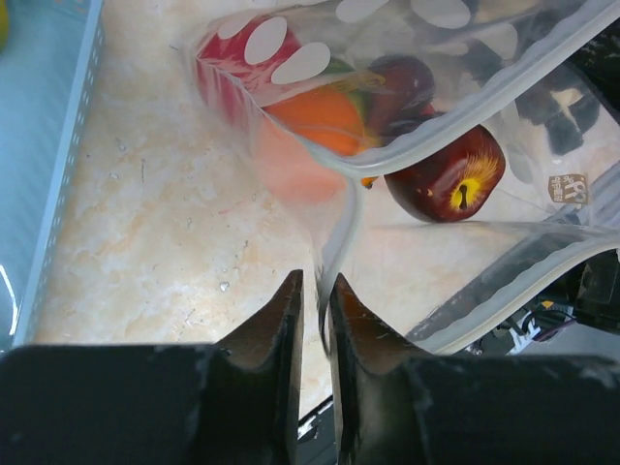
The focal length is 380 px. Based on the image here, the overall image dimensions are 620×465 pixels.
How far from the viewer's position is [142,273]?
12.47 inches

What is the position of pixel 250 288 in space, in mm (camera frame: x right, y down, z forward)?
(-60, 51, 354)

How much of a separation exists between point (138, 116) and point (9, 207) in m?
0.115

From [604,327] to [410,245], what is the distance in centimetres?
21.1

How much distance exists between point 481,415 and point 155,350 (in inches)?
1.14

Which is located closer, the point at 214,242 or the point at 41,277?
the point at 41,277

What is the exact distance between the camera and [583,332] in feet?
1.805

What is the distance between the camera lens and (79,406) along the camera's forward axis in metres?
0.031

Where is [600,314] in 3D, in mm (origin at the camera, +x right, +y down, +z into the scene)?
(287, 82, 376)

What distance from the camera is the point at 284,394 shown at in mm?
74

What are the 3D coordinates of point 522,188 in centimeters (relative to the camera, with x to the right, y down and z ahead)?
(26.4, -5.7, 47.8)

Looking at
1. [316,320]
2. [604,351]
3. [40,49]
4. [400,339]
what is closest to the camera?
[400,339]

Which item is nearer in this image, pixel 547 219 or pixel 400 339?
pixel 400 339

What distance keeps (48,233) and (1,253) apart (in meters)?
0.096

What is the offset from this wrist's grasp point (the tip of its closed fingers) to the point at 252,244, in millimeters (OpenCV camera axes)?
(-59, -9, 201)

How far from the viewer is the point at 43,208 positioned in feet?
0.926

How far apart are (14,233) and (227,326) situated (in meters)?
0.181

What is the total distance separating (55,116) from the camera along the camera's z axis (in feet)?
0.916

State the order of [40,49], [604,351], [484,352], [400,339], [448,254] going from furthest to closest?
[604,351] > [484,352] > [448,254] > [40,49] > [400,339]

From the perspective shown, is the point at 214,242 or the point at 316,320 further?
the point at 316,320

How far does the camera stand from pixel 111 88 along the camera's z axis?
0.295 meters

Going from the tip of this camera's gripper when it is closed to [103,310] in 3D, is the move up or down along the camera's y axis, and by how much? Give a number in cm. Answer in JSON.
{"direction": "down", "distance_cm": 4.4}

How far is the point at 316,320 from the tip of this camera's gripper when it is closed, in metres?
0.244

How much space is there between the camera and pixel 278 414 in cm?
6.5

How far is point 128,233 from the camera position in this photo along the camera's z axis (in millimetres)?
310

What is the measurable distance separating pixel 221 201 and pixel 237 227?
0.028 meters

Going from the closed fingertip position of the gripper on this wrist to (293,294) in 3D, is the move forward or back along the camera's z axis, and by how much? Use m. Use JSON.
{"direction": "back", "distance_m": 0.032}
